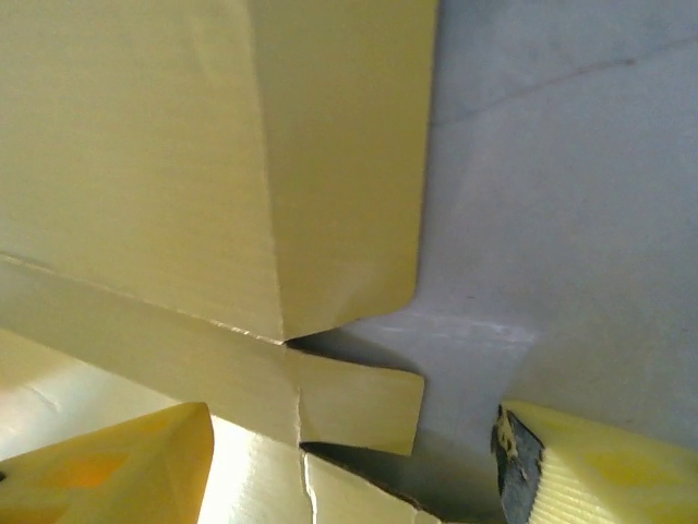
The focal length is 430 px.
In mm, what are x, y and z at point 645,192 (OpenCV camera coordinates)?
(44, -10, 62)

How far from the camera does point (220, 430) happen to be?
0.13 meters

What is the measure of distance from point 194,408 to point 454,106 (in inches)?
2.92

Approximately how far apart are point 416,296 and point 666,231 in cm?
4.2

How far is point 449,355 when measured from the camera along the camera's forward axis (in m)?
0.09

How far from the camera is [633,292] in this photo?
0.07 metres

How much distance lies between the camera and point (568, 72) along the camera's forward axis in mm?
59

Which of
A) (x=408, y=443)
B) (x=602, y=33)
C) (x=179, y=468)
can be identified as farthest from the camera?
(x=408, y=443)

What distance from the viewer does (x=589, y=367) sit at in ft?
0.25

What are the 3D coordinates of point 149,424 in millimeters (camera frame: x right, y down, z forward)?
(-36, 30, 80)

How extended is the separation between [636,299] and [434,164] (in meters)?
0.04

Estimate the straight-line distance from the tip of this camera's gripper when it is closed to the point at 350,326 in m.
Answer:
0.02

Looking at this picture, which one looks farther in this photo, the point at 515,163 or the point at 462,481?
the point at 462,481

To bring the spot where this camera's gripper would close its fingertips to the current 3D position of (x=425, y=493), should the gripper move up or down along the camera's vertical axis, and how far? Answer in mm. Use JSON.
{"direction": "down", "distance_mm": 25}

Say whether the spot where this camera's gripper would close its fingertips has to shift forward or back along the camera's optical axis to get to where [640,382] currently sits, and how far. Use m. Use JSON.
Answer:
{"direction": "back", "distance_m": 0.018}

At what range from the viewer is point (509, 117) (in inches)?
2.54

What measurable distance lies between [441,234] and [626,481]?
4.7 centimetres

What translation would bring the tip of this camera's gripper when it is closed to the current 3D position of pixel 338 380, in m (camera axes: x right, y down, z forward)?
(-0.003, -0.008, 0.008)

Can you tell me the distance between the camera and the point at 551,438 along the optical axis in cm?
7.2

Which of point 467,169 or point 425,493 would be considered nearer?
point 467,169

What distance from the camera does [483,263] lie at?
77mm

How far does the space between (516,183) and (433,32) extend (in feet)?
0.09

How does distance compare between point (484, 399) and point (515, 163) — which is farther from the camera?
point (484, 399)

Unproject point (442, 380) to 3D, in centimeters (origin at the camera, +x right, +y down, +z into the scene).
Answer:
(2.1, 2.5, 9.2)

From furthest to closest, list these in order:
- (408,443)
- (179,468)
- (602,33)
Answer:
(408,443) → (179,468) → (602,33)

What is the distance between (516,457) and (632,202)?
50 mm

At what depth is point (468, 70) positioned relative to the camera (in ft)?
0.21
